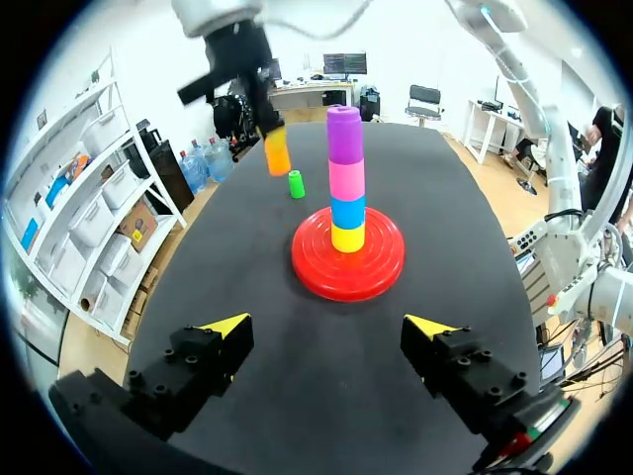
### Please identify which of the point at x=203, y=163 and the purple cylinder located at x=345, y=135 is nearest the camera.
It's the purple cylinder located at x=345, y=135.

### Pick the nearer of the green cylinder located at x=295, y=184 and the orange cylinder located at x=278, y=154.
Should be the orange cylinder.

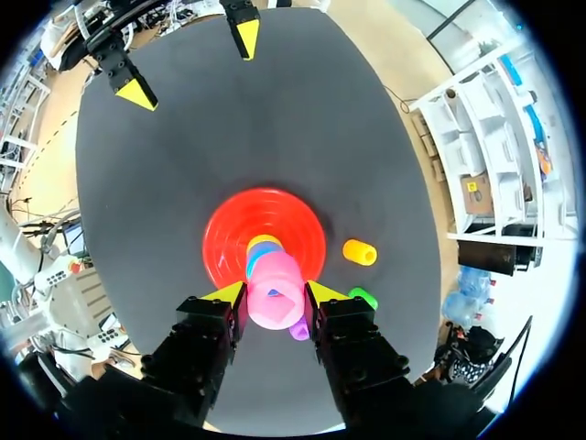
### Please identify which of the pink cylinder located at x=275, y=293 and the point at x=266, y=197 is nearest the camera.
It's the pink cylinder located at x=275, y=293.

